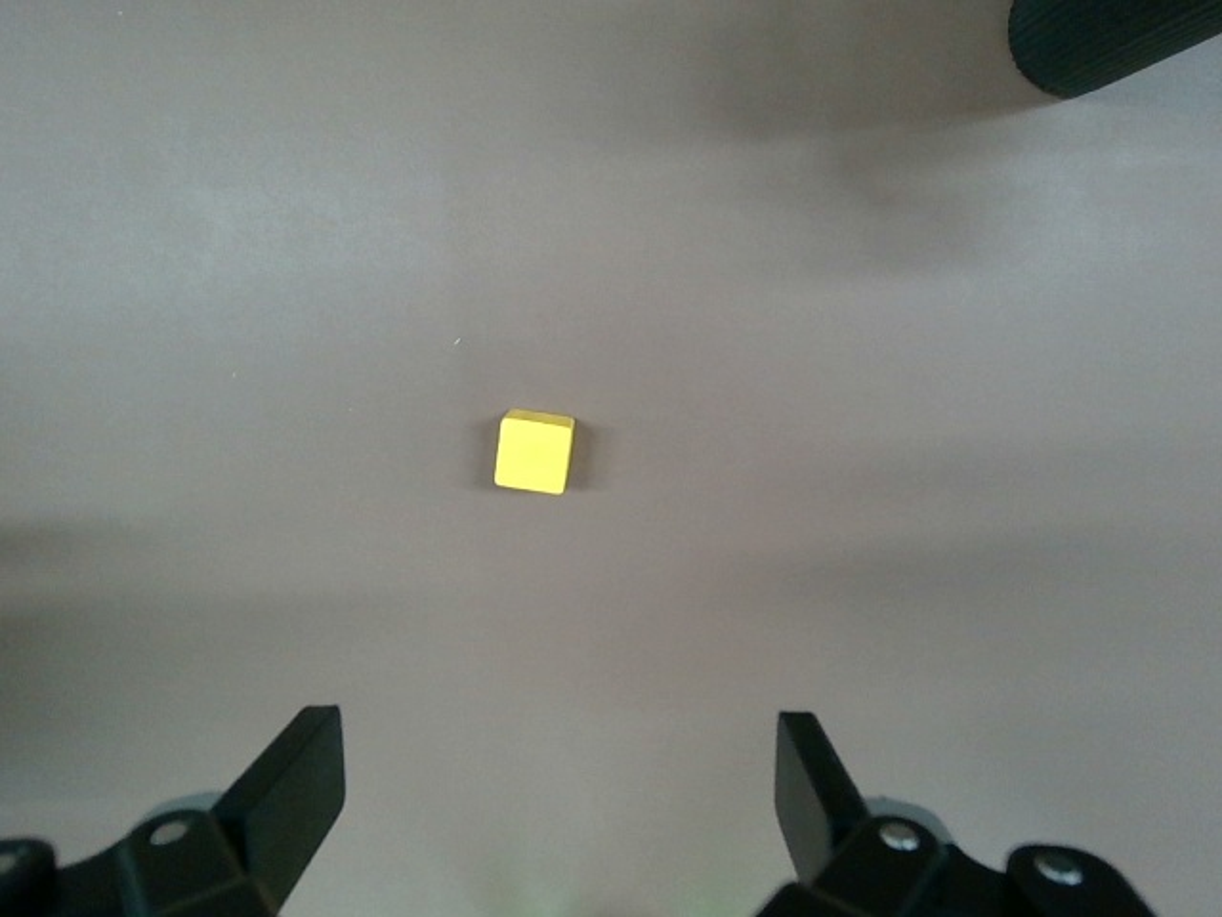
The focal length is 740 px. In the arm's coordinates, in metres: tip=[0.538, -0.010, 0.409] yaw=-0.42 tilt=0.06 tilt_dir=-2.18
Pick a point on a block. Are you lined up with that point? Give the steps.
Block: pixel (537, 440)
Where the gripper would land: (602, 445)
Error right in the image ≈ -0.045 m
Error up in the image ≈ 0.012 m
Image right, in the arm's axes = (cos(yaw), sin(yaw)) = (cos(-0.42), sin(-0.42)) = (0.913, -0.408)
Image up, in the arm's axes = (-sin(yaw), cos(yaw)) = (0.408, 0.913)
Move = error right × image right + error up × image up = -0.045 × (0.913, -0.408) + 0.012 × (0.408, 0.913) = (-0.036, 0.029) m
Goal = tip + move = (0.538, -0.010) + (-0.036, 0.029) = (0.502, 0.019) m
Length of the move = √((-0.036)² + 0.029²) = 0.046 m
Lined up (within 0.02 m)? 0.046 ≥ 0.02, so no
